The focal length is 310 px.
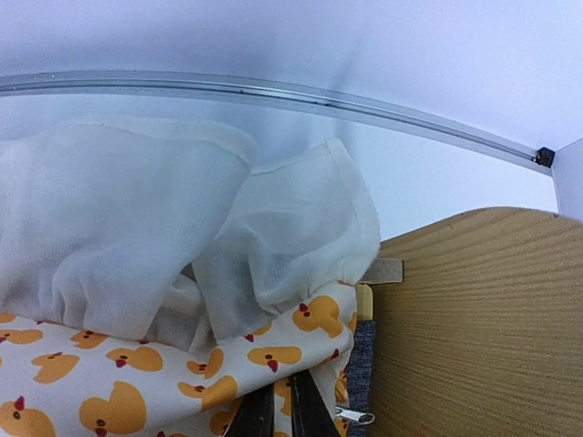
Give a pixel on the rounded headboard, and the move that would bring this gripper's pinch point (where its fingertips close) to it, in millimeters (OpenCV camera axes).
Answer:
(474, 319), offset (58, -22, -13)

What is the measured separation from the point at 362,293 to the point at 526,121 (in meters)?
0.304

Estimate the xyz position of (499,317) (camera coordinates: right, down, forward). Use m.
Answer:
(0.060, 0.027, 0.071)

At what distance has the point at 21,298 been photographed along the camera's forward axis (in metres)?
0.086

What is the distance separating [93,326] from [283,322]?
64 millimetres

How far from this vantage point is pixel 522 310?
0.206 ft

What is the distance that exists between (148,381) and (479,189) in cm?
30.6

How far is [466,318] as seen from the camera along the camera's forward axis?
8.4 centimetres

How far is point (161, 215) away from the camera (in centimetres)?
10.4

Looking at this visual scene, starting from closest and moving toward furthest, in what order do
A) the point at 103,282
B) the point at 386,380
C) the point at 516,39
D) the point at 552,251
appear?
the point at 552,251 → the point at 103,282 → the point at 386,380 → the point at 516,39

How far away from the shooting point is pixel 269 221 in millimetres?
113

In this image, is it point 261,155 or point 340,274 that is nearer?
point 340,274

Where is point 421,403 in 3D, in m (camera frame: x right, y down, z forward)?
(0.051, 0.069, 0.095)

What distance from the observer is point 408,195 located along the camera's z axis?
0.247 metres

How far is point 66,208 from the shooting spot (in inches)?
3.79

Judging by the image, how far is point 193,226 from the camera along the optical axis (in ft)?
0.338

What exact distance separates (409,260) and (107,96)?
0.254m

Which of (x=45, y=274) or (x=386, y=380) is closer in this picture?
(x=45, y=274)
